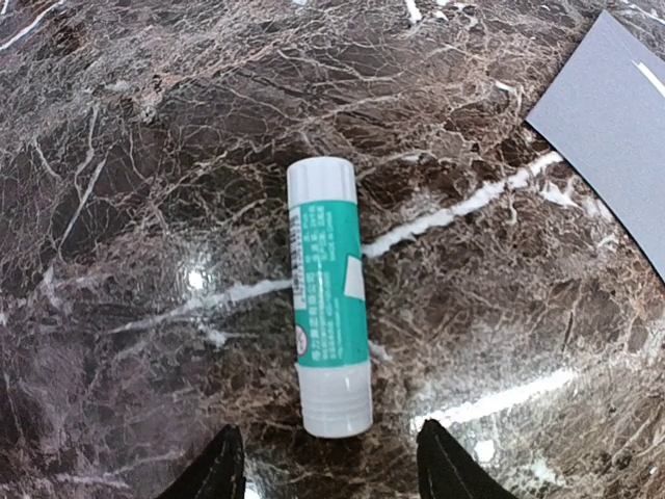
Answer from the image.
From the look of it, the white-and-green glue stick located at 327,296 is 10.6 centimetres from the camera.
Seen from the camera, point 248,300 lies at a depth of 12.8 centimetres.
The distance from the camera to point 249,452 comes out to 12.1 centimetres.
The estimated distance from the white-and-green glue stick located at 327,296 to point 563,27 is 20.1 centimetres.
The z-distance from the camera to point 539,82 is 13.9 centimetres.
The Euclidean distance from point 21,336 to point 539,82 measures 28.3 centimetres.
The direct distance between point 31,128 and point 523,305 works out to 25.6 centimetres.
Point 523,305 has a depth from the camera of 12.6 centimetres.
